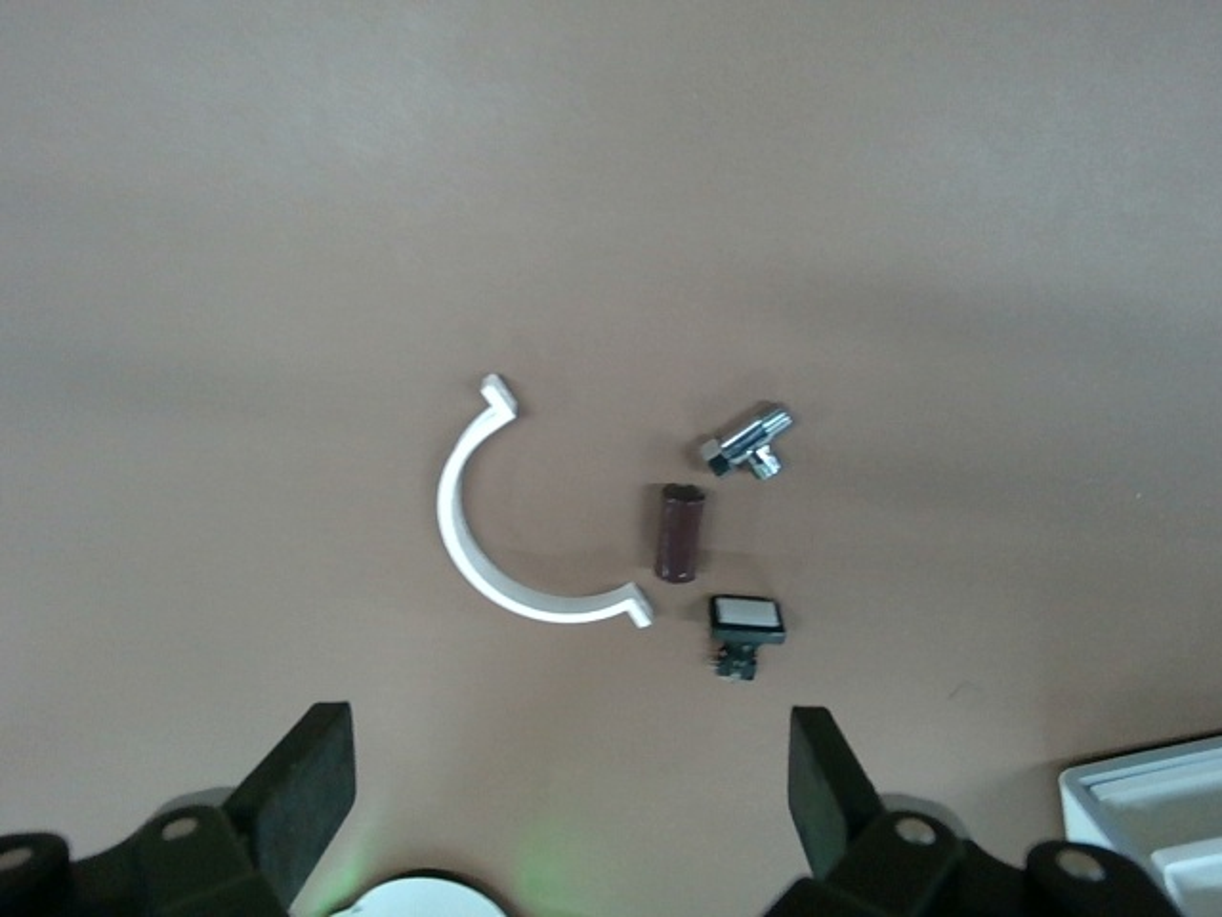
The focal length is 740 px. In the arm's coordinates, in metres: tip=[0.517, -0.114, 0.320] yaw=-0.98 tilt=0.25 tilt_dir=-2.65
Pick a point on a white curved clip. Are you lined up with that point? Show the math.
White curved clip: pixel (558, 610)
Where the gripper would land: (613, 394)
Gap right in the picture: about -0.041 m
Gap up in the picture: about -0.151 m
Picture right, in the arm's axes = (cos(yaw), sin(yaw)) = (cos(-0.98), sin(-0.98)) = (0.557, -0.830)
Picture up, in the arm's axes = (-sin(yaw), cos(yaw)) = (0.830, 0.557)
Move = gap right * picture right + gap up * picture up = -0.041 * (0.557, -0.830) + (-0.151) * (0.830, 0.557) = (-0.148, -0.050) m
Target = tip + move = (0.517, -0.114) + (-0.148, -0.050) = (0.369, -0.164) m
Distance to move = sqrt((-0.148)^2 + (-0.050)^2) = 0.156 m
Lined up (within 0.02 m)? 0.156 >= 0.02, so no
